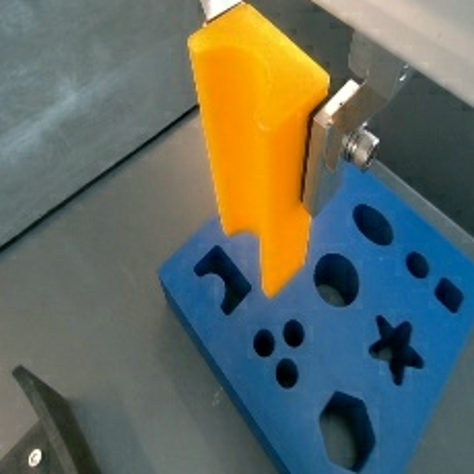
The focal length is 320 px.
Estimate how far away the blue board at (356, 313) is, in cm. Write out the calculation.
True size ~ 24.3 cm
Edge pixels: (232, 395), (456, 248)
Apparent size = sqrt((456 - 232)**2 + (395 - 248)**2) = 268 px
Distance = focal length * true size / apparent size = 320 * 24.3 / 268 = 29.0 cm
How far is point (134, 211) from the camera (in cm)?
39.5
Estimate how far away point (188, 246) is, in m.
0.315
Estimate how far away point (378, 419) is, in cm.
24.7
